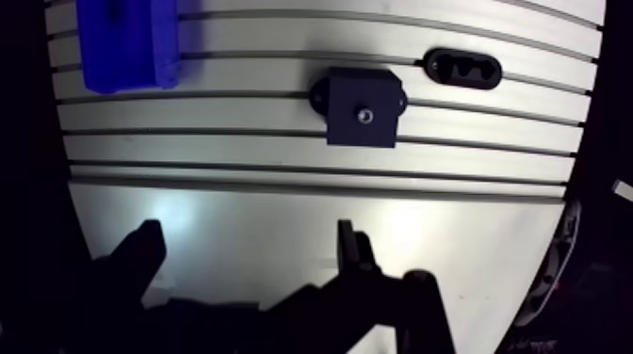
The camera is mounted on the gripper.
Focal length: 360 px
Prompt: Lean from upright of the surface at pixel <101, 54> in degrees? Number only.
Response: 2

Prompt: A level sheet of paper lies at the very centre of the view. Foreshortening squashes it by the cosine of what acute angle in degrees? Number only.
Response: 24

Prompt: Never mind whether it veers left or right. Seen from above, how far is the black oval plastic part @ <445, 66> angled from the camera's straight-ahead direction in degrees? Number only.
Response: 89

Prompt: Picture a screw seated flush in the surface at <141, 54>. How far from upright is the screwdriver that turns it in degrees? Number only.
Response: 5

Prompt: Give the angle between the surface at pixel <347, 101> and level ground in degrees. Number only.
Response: 2

